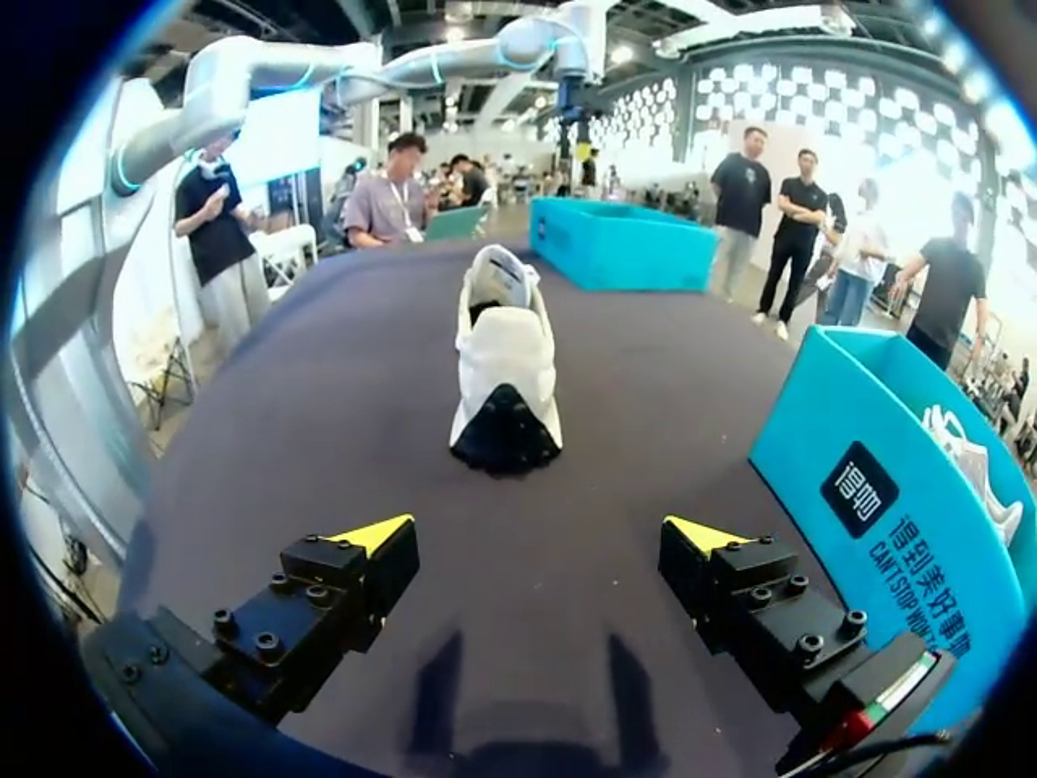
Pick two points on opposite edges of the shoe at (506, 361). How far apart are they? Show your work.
Real size ≈ 18.8 cm
Edges: (506, 248), (506, 474)
Size in pixels = 474 − 248 = 226 px
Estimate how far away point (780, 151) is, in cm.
278.1
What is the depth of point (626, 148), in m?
4.839
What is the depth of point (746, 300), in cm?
296.4
